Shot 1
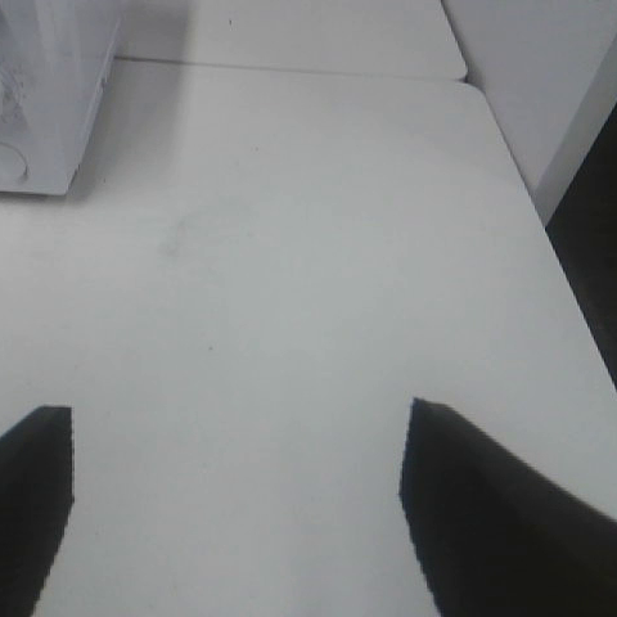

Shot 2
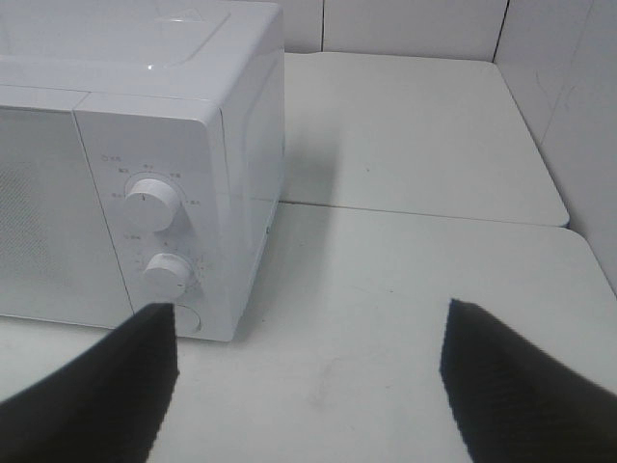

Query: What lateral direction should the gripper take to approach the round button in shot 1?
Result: Left.
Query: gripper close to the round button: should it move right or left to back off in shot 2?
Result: Right.
